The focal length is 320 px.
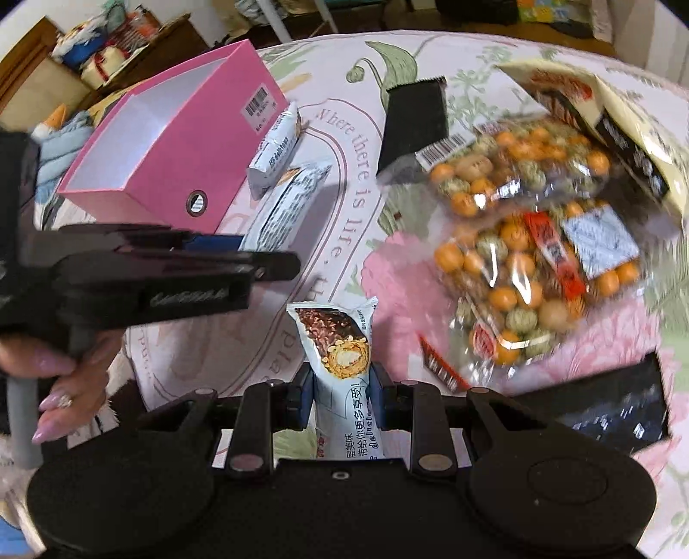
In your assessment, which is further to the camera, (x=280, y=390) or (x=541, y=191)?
(x=541, y=191)

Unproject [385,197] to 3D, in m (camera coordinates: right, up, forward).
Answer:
(0.035, 0.078, 0.239)

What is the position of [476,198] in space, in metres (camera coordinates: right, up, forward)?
(0.075, 0.055, 0.160)

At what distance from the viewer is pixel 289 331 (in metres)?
0.23

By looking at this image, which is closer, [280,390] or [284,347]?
[280,390]

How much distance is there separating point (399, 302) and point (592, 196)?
146 mm

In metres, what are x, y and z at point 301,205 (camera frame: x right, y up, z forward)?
(-0.026, 0.063, 0.212)

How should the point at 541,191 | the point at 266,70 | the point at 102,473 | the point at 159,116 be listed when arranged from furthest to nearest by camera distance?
the point at 159,116 → the point at 266,70 → the point at 541,191 → the point at 102,473

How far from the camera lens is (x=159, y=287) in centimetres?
10.4

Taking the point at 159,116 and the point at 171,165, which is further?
the point at 159,116

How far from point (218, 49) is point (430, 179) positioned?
0.29m

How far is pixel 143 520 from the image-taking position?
3.5 cm

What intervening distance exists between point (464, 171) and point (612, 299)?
0.12 m

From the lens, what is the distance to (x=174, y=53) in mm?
891

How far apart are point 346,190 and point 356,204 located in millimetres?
19

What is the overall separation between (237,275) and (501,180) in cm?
14.7

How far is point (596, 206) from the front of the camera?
0.15 meters

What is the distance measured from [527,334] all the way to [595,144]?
134mm

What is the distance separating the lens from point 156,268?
109 millimetres

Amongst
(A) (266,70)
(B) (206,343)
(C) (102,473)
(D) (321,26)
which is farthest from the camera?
(D) (321,26)

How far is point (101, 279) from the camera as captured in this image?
0.09 meters

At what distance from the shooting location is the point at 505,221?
0.525 feet

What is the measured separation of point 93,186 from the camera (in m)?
0.37
